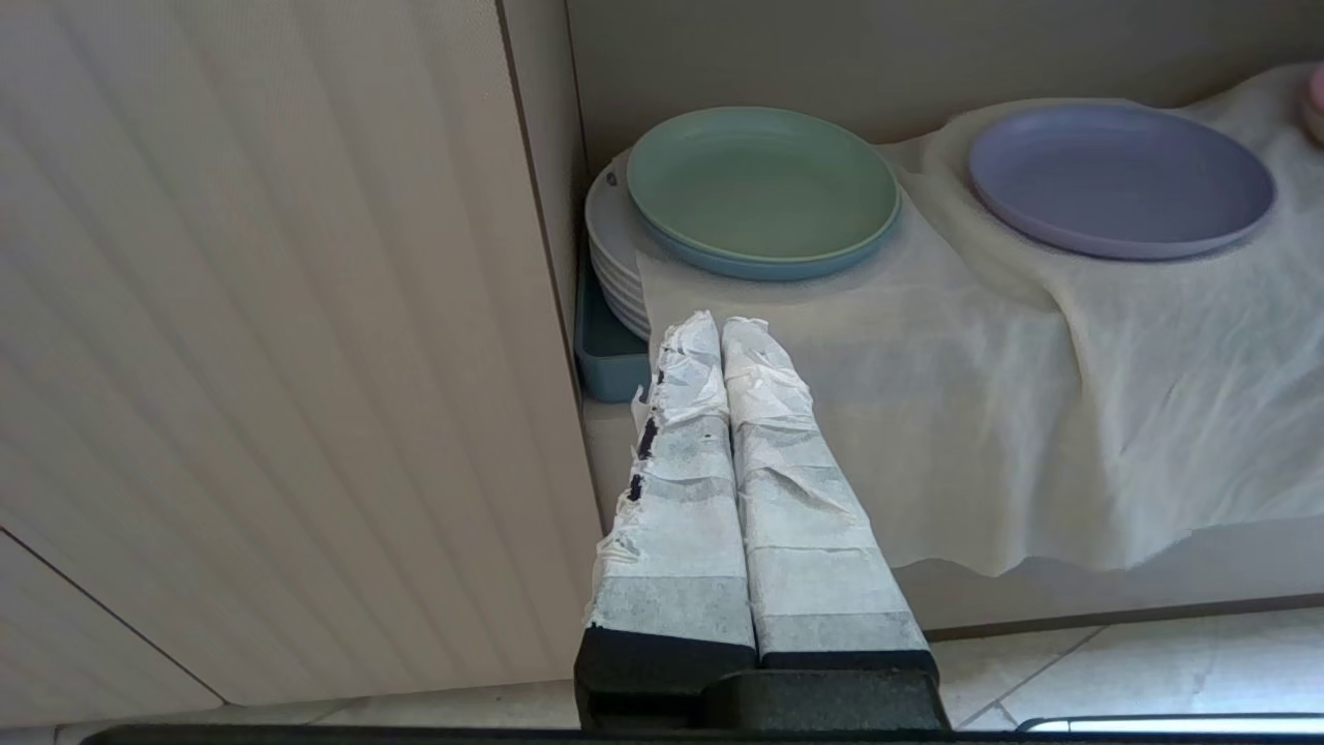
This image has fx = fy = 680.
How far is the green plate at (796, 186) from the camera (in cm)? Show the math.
Real size ~ 19.7 cm
Edges: (626, 179), (899, 191)
Size in pixels = sqrt((899 - 626)**2 + (191 - 179)**2) = 273 px
Distance from the camera = focal length * real size / size in pixels = 680 * 19.7 / 273 = 49.1 cm
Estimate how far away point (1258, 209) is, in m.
0.460
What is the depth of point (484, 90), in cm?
27.7
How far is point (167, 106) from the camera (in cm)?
27.0
